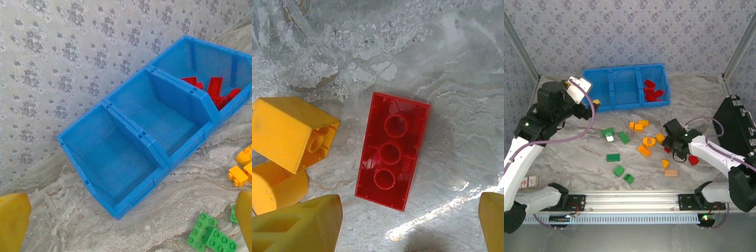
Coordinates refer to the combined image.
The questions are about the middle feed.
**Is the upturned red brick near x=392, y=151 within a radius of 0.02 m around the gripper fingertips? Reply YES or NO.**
NO

